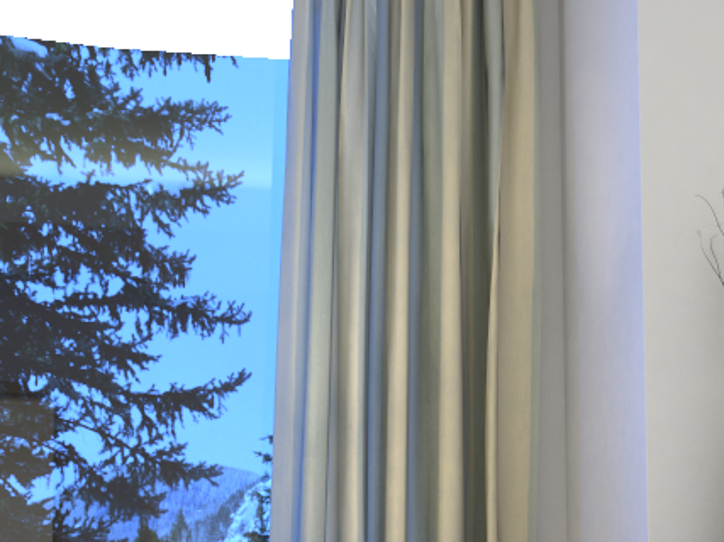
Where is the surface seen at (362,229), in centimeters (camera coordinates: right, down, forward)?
(0, -6, 239)

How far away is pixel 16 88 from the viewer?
2.52 meters

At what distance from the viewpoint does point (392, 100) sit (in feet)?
8.04

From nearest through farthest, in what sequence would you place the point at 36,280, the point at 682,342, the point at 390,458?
the point at 682,342 → the point at 390,458 → the point at 36,280

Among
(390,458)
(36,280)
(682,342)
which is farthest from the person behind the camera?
(36,280)

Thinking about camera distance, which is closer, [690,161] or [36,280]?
[690,161]

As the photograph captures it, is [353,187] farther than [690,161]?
Yes

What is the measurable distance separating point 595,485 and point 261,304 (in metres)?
0.63

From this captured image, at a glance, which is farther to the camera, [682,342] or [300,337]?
[300,337]

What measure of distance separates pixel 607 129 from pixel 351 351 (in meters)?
0.52

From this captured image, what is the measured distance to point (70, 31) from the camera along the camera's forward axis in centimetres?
256

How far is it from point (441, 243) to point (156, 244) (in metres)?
0.47

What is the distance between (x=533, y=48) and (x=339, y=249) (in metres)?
0.47

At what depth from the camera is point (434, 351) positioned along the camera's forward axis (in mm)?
2375

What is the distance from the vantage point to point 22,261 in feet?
8.08

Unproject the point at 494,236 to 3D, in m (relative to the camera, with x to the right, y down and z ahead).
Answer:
(0.21, -0.05, 2.41)

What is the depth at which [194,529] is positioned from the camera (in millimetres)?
2412

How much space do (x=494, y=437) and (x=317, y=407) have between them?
0.28m

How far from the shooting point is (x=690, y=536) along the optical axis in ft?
6.77

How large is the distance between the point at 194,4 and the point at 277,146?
27 centimetres

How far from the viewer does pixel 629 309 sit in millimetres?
2182

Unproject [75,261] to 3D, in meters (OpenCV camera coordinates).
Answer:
(-0.46, -0.01, 2.48)

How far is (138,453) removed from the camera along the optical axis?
7.96 ft
